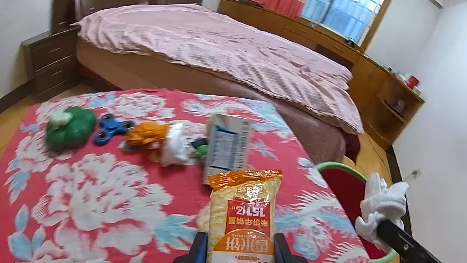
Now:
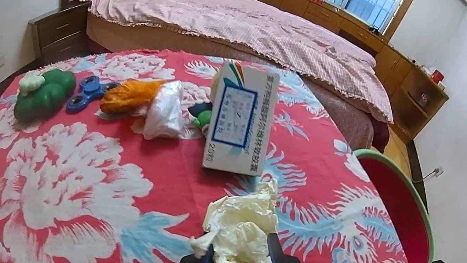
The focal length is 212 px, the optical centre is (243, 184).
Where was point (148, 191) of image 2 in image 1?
[170, 201]
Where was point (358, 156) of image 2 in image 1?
[320, 168]
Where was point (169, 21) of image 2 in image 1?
[157, 50]
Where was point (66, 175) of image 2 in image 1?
[106, 192]
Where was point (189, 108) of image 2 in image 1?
[192, 143]
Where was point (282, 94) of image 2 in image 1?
[257, 124]
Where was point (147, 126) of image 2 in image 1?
[164, 157]
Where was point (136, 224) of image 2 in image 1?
[164, 222]
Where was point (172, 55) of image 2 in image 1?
[169, 94]
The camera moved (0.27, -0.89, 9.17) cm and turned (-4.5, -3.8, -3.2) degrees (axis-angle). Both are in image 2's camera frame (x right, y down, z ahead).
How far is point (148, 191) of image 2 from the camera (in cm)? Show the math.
Same point in image 1: (170, 201)
Lens distortion: too large to triangulate
Depth by eye ≈ 15.2 cm
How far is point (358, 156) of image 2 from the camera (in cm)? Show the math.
Same point in image 1: (320, 168)
Lens distortion: too large to triangulate
Depth by eye ≈ 31.8 cm
